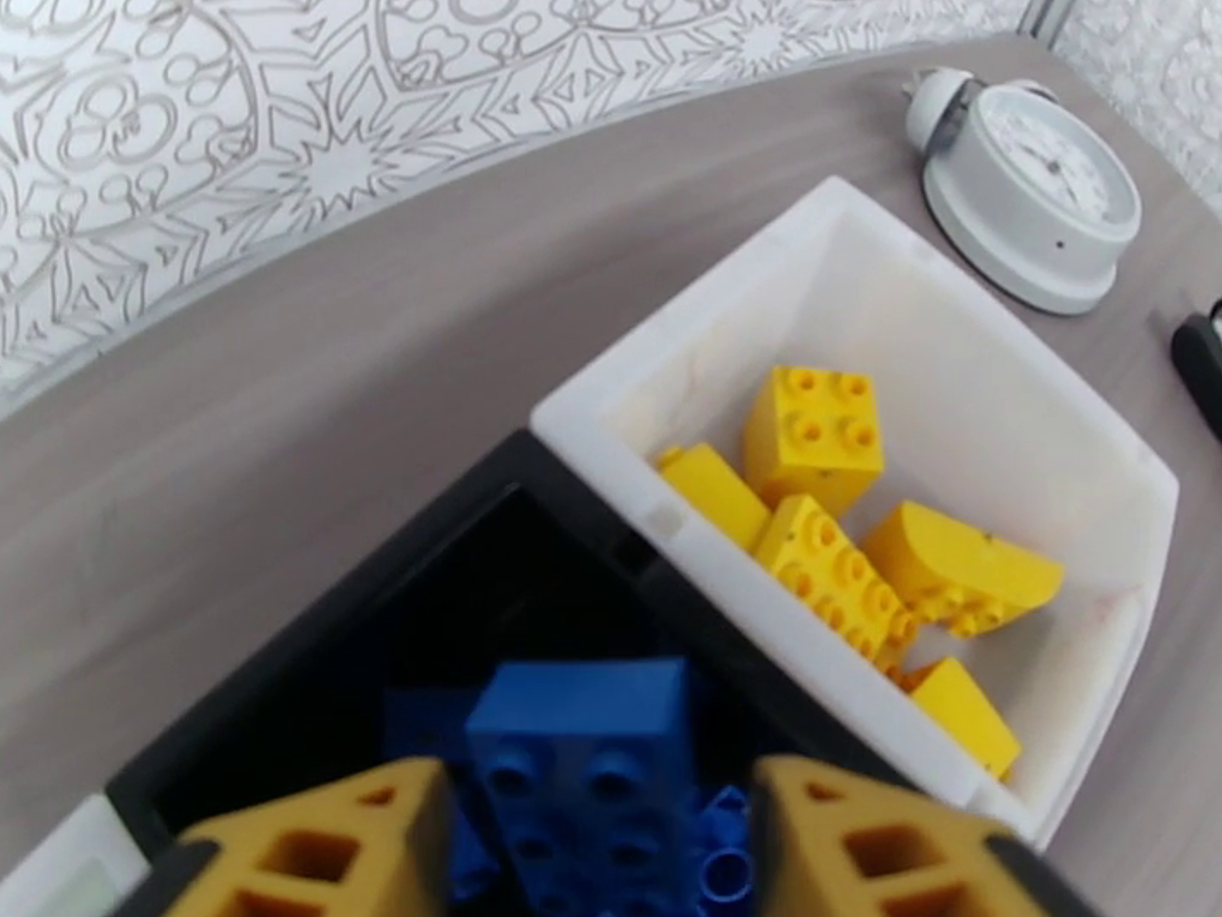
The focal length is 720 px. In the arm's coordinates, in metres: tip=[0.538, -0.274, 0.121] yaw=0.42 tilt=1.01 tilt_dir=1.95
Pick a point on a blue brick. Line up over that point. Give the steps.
Blue brick: at (579, 771)
Where the gripper would land: (597, 800)
Offset right in the picture ≈ -0.003 m
Offset up in the picture ≈ 0.005 m
Picture right, in the arm's axes = (cos(yaw), sin(yaw)) = (cos(0.42), sin(0.42)) = (0.913, 0.408)
Picture up, in the arm's axes = (-sin(yaw), cos(yaw)) = (-0.408, 0.913)
Move = offset right × picture right + offset up × picture up = -0.003 × (0.913, 0.408) + 0.005 × (-0.408, 0.913) = (-0.005, 0.003) m
New position = tip + move = (0.538, -0.274) + (-0.005, 0.003) = (0.533, -0.271) m
Length of the move = √((-0.005)² + 0.003²) = 0.006 m
Lined up to begin with (within 0.02 m)? 0.006 < 0.02, so yes
